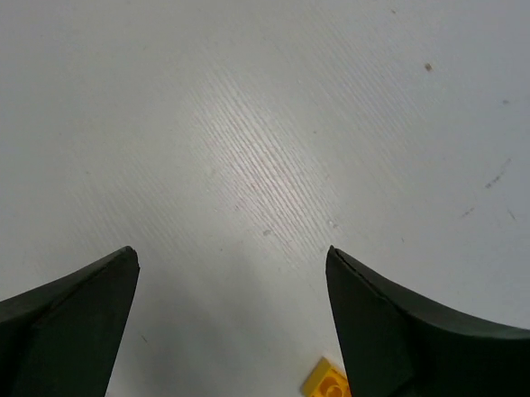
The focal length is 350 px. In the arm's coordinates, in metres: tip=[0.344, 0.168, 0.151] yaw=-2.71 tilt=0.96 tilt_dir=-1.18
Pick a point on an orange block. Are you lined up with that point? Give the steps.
Orange block: at (327, 391)
Where the gripper would land if lowered straight down: (228, 250)
Error right in the picture ≈ 0.076 m
Error up in the picture ≈ -0.104 m
Picture right, in the arm's axes = (cos(yaw), sin(yaw)) = (cos(-2.71), sin(-2.71)) = (-0.908, -0.418)
Picture up, in the arm's axes = (-sin(yaw), cos(yaw)) = (0.418, -0.908)
Move = error right * picture right + error up * picture up = 0.076 * (-0.908, -0.418) + (-0.104) * (0.418, -0.908) = (-0.112, 0.063) m
New position = tip + move = (0.344, 0.168) + (-0.112, 0.063) = (0.232, 0.231) m
Distance to move = sqrt((-0.112)^2 + 0.063^2) = 0.129 m
Lined up (within 0.02 m)? 0.129 >= 0.02, so no
